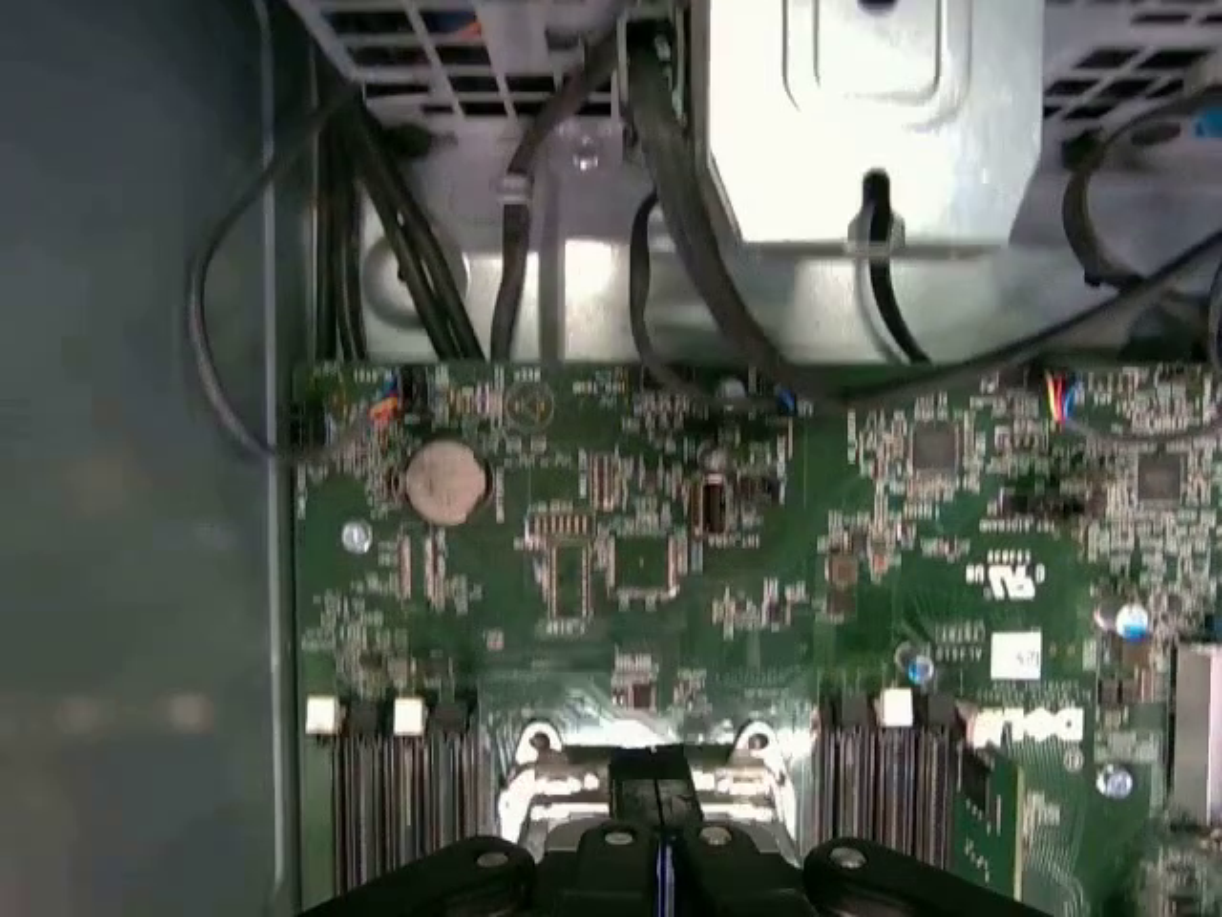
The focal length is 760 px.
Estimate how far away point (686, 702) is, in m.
0.19
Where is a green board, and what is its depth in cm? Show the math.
Location: (583, 553)
Edge pixels: (299, 630), (1173, 647)
Span in pixels = sqrt((1173 - 299)^2 + (647 - 630)^2) = 874 px
Actual span ≈ 22.5 cm
Distance from the camera = focal length * actual span / span in pixels = 760 * 22.5 / 874 = 19.6 cm
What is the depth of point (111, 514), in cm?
12.7
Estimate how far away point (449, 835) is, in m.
0.19
